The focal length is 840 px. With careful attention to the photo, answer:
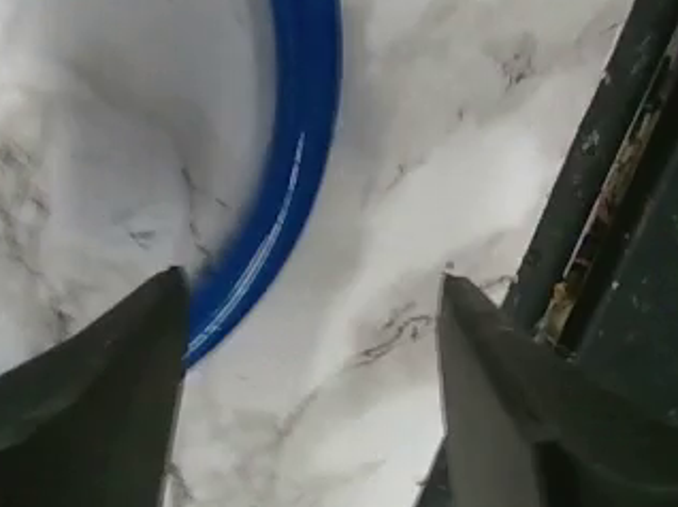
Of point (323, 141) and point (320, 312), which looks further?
point (320, 312)

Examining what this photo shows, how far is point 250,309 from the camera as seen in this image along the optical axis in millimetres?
185

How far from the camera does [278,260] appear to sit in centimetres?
17.6

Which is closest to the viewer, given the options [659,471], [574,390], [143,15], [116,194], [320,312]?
[659,471]

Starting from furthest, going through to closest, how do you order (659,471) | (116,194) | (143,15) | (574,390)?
1. (116,194)
2. (143,15)
3. (574,390)
4. (659,471)

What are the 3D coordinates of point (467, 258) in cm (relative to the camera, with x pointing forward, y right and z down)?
(19.1, 2.9, 0.1)

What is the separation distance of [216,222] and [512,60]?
0.068 metres

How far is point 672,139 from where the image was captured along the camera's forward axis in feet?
0.610

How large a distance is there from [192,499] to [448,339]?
11.6 cm

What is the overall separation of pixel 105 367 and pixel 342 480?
141mm

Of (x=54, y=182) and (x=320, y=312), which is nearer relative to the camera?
(x=54, y=182)

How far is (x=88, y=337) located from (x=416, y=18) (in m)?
0.083

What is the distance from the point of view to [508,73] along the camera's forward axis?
0.163 m

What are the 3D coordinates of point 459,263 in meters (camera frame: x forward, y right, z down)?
(0.191, 0.027, 0.002)

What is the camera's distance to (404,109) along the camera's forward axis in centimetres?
16.4

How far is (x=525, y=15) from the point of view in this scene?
15.7cm

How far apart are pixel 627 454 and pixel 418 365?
0.136m

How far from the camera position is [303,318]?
0.629ft

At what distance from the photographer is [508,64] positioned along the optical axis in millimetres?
162

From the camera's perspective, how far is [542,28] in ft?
0.522

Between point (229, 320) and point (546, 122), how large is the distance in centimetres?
8.0

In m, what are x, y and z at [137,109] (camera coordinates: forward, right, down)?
(0.152, -0.037, -0.026)

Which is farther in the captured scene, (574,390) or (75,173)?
(75,173)
